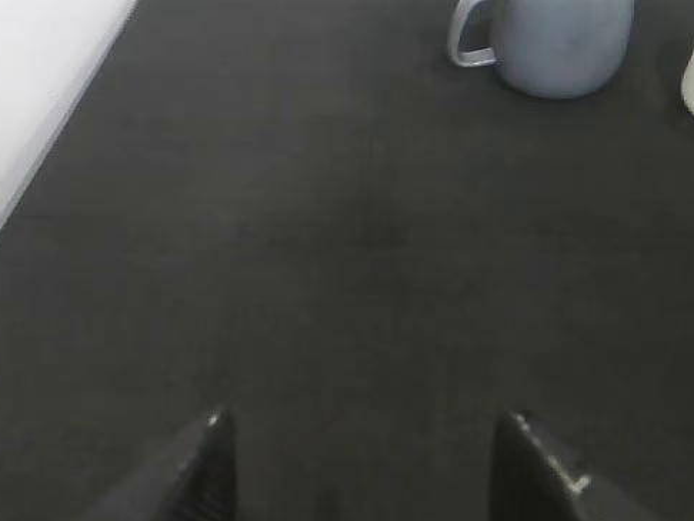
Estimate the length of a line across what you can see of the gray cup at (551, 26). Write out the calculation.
Real span ≈ 11.2 cm
Opposite edges: (450, 26), (630, 26)
Span in the image = 630 - 450 = 180 px
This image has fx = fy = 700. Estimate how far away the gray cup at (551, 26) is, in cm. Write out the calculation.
Depth = focal length * real span / span in the image = 700 * 11.2 / 180 = 43.6 cm
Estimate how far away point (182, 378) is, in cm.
33.6
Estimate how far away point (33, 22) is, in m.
0.476
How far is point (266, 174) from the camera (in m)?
0.432
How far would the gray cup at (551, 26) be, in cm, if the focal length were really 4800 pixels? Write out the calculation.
Depth = focal length * real span / span in the image = 4800 * 11.2 / 180 = 298.7 cm
